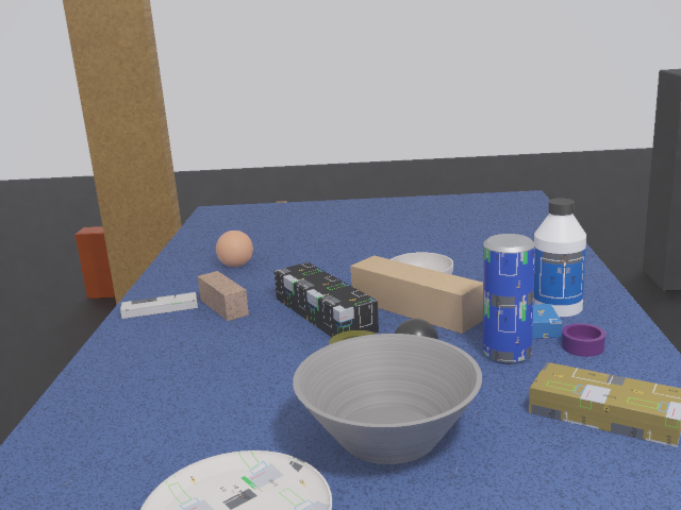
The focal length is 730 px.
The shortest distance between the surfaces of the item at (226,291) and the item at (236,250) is 0.088 m.
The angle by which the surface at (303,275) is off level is 0 deg.
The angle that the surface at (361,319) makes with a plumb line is 0 deg.
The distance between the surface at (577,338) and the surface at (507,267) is 0.150 m.
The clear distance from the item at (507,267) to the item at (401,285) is 0.043 m.
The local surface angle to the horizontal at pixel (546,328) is 90 deg.
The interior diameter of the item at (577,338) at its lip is 0.037 m.
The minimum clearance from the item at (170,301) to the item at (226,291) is 0.005 m.
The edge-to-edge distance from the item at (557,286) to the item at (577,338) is 0.058 m.
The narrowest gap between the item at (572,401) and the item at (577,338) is 0.079 m.
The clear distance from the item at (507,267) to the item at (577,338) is 0.037 m.
